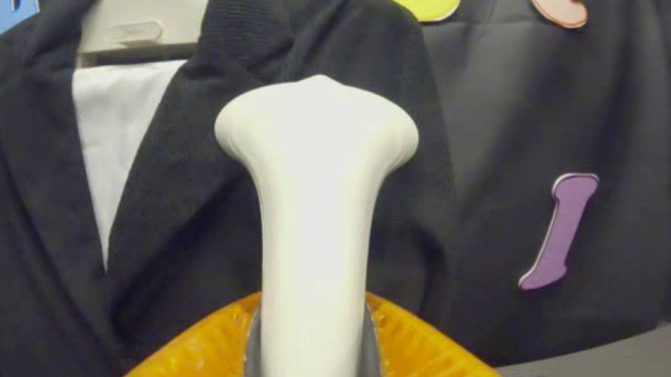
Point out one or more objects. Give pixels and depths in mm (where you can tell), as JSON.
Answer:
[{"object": "white shirt", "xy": [119, 134], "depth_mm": 213}, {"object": "cream hanger", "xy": [151, 3]}, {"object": "cream plastic garment steamer", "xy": [311, 268], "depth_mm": 117}]

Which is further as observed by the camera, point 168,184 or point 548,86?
point 548,86

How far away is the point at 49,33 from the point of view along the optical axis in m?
0.217

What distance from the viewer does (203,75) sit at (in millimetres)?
202

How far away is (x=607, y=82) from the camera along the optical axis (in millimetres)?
643

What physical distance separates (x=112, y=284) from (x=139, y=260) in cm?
2.7

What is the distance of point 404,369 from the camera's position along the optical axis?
96 millimetres

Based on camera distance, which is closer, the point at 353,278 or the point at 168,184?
the point at 353,278

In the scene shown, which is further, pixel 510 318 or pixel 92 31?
pixel 510 318

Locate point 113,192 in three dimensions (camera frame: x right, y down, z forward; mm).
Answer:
(-133, 7, 212)

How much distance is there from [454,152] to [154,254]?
0.571 metres

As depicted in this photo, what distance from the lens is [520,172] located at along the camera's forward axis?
67.9cm

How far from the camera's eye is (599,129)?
66.5 centimetres

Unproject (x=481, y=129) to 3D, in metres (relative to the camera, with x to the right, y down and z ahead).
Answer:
(0.259, -0.113, 0.663)

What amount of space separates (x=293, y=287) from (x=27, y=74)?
263 millimetres

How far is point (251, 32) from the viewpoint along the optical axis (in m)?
0.210

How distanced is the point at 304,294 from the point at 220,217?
112 mm

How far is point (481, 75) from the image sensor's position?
65.0 cm
